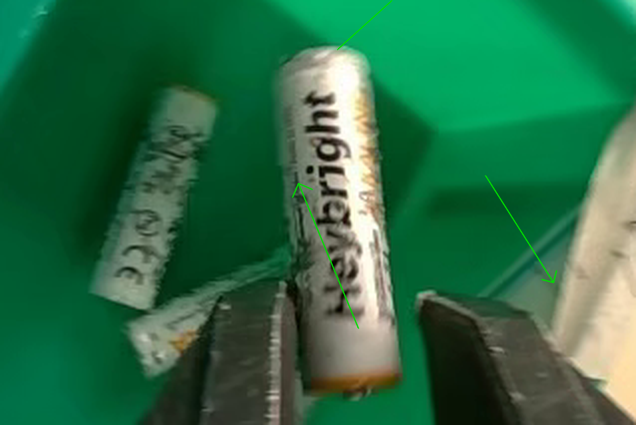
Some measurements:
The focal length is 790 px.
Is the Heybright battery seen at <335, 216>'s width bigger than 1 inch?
No
